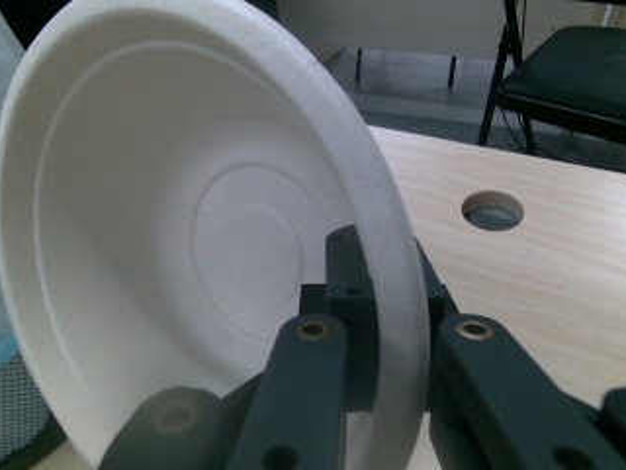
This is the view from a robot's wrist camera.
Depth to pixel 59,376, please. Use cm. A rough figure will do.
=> Around 18 cm.
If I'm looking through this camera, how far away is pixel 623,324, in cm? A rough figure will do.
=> It's 27 cm away.
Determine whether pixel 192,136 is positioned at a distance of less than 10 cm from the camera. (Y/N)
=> N
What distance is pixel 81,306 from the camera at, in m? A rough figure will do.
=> Somewhere near 0.18 m.
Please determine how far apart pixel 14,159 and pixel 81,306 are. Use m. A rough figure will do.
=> ~0.06 m
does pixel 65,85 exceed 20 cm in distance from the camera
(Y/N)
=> N
